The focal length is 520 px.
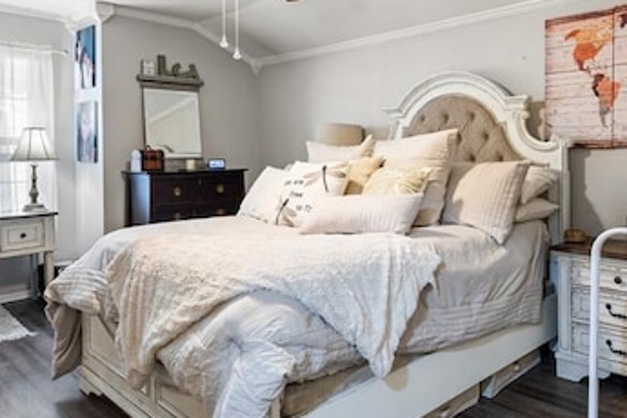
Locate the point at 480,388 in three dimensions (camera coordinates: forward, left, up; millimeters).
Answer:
(2610, -837, -874)

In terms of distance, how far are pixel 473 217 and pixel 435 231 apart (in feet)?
0.81

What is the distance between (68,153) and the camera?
4724 mm

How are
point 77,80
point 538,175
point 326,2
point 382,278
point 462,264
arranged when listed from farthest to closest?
point 77,80, point 326,2, point 538,175, point 462,264, point 382,278

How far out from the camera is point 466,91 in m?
3.42

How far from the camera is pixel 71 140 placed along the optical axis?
4714mm

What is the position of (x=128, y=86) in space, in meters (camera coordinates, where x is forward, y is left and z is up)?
(4.37, 1.53, 1.04)

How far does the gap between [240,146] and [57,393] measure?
2926 millimetres

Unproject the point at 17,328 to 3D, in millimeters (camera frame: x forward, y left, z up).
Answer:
(3847, 2029, -797)

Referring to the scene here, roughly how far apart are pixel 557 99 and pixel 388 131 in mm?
1391

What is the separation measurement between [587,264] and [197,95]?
3.59 metres

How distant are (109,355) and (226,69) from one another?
322cm

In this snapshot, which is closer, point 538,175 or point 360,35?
point 538,175

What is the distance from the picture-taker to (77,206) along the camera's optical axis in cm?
478

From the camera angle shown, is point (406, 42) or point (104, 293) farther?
point (406, 42)

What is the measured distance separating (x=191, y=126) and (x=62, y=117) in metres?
1.09

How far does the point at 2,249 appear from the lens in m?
4.06

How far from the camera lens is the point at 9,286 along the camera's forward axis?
180 inches

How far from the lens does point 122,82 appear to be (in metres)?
4.33

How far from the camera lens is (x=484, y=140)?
10.9ft

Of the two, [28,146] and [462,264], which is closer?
[462,264]

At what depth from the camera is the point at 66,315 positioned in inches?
109

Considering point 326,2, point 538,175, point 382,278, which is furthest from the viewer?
point 326,2
